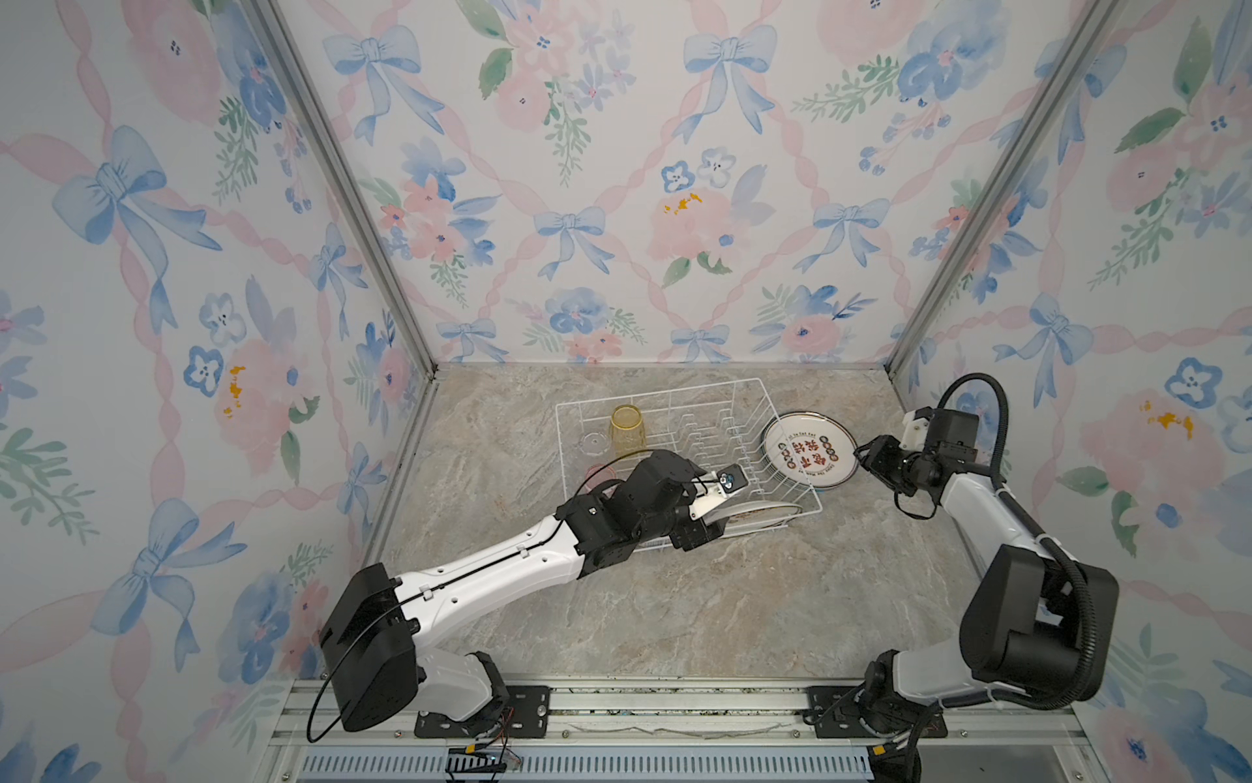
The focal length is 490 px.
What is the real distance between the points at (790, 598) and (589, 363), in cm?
72.2
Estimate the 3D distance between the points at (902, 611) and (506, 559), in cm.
73.3
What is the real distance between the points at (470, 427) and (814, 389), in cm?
82.4
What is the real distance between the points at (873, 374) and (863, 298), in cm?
21.0
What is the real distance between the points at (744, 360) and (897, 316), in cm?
36.7
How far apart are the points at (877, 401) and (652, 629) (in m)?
0.756
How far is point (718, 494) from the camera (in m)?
0.625
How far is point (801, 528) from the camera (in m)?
0.958
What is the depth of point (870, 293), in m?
1.100
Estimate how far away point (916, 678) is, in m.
0.610
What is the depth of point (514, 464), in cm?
105.0
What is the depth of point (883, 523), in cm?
96.2
